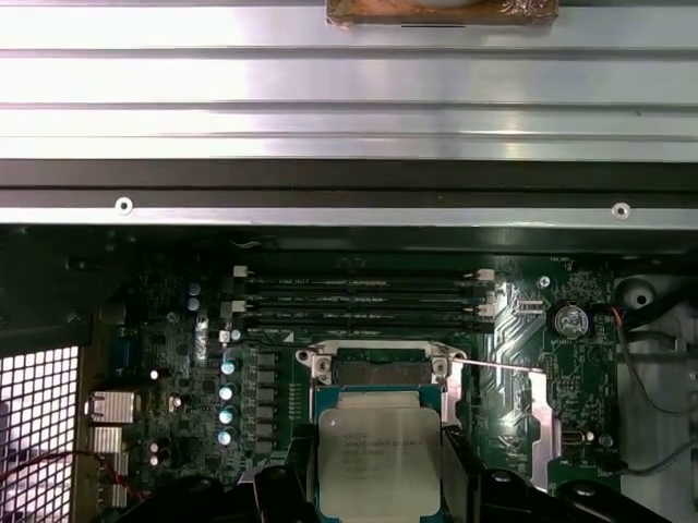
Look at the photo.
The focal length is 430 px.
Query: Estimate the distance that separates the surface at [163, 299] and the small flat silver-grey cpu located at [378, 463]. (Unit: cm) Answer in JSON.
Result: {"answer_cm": 18.0}
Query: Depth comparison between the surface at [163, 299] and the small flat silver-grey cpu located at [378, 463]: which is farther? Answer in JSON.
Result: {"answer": "surface at [163, 299]"}
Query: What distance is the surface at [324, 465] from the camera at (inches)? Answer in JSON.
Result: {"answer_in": 5.9}
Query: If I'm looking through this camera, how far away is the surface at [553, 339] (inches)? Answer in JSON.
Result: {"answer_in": 10.3}
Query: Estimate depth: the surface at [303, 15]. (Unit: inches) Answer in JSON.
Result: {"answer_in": 12.0}
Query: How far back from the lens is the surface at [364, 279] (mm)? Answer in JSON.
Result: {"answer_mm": 265}
